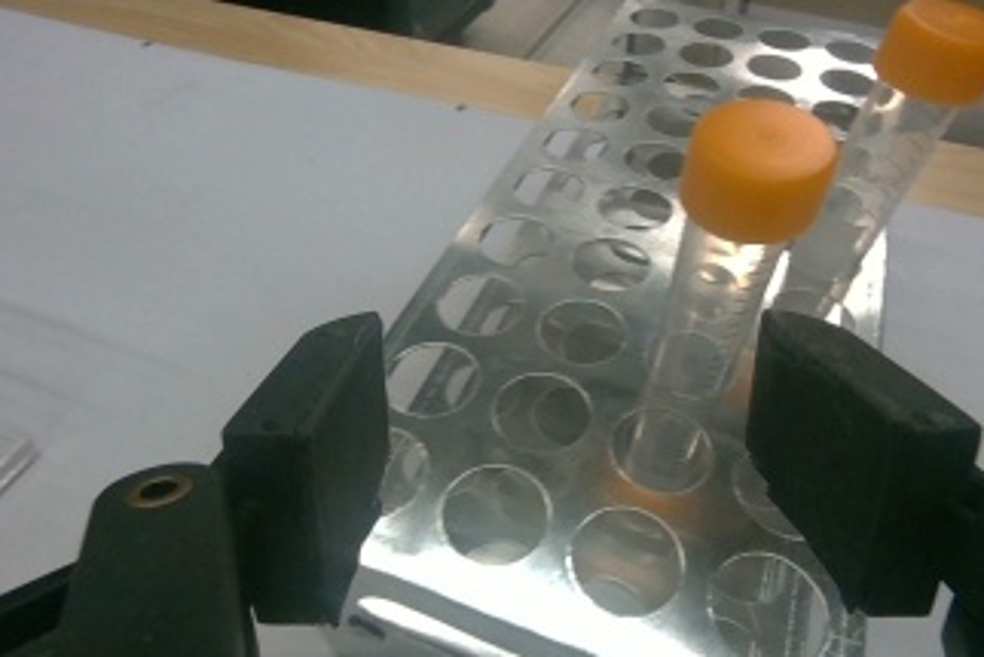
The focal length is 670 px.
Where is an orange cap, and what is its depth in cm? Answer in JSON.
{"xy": [762, 148], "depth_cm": 9.1}
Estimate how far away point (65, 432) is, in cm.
21.0
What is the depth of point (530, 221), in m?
0.167
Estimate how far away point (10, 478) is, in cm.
19.8
